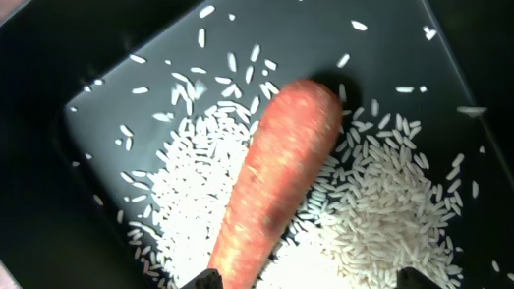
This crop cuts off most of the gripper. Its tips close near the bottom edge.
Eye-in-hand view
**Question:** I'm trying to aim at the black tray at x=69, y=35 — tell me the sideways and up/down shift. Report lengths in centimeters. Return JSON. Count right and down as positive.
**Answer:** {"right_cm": -8.4, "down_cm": -6.6}

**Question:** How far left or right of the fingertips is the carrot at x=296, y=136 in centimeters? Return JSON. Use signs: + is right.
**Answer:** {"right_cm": -0.2}

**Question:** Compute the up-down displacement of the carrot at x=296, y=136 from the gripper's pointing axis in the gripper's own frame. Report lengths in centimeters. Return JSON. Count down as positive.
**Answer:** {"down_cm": -3.7}

